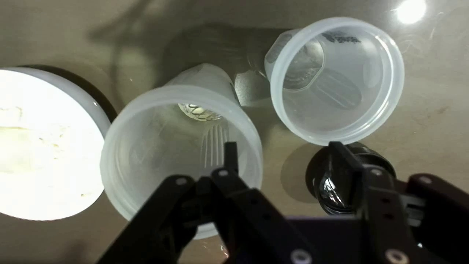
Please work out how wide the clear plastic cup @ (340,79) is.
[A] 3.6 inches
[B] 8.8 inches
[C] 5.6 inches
A
